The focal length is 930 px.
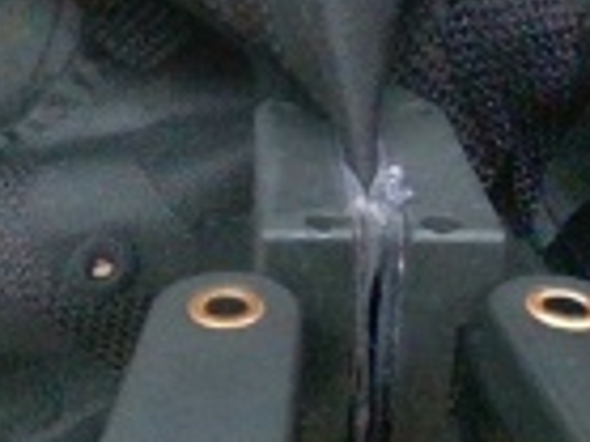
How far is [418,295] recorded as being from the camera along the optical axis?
0.277ft

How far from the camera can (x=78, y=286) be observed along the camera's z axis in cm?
10.6

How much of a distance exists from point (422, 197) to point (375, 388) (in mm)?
18

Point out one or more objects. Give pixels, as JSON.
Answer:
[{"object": "black cap", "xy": [244, 99]}]

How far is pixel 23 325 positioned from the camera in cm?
10.4

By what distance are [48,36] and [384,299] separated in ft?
0.219

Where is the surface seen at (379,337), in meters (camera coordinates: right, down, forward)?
(0.008, 0.011, 0.088)

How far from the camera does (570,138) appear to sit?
0.131 m

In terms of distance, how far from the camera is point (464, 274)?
8.4 centimetres

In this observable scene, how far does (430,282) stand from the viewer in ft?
0.276

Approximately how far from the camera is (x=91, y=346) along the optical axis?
106 mm

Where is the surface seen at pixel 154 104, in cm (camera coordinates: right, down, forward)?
(-1.9, -1.6, 12.3)

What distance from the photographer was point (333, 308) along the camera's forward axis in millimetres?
85
